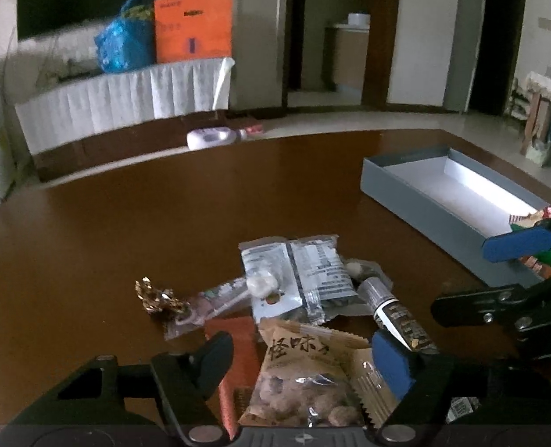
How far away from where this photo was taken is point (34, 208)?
0.377 meters

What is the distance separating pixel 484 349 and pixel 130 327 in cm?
26.8

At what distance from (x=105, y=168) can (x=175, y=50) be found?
77.0 centimetres

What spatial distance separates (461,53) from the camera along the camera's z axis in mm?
2980

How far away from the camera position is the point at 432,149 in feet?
1.397

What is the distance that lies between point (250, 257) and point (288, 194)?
133mm

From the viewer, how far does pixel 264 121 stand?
2440 millimetres

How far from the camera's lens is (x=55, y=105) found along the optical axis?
4.719 feet

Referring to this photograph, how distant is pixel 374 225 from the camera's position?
338mm

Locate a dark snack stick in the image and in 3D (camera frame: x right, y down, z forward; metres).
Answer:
(402, 322), at (0.087, 0.068, 0.209)

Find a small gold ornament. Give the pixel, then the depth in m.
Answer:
(156, 300), 0.230 m

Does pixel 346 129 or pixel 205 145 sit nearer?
pixel 205 145

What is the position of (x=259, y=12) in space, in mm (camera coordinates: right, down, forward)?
(-143, -1504, 2006)

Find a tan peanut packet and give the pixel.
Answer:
[305, 379]

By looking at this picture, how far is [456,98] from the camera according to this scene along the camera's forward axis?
332.7 centimetres

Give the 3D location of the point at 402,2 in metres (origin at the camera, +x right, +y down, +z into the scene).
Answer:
(1.092, -2.066, 2.369)

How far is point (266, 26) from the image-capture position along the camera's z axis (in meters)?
2.087

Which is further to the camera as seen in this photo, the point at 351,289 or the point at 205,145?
the point at 205,145

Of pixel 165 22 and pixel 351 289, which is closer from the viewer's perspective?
pixel 351 289

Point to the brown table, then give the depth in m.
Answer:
[77, 243], 0.309 m

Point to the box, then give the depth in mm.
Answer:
(450, 195), 398 mm

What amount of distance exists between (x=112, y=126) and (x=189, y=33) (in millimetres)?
667

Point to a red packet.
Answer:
(239, 353)
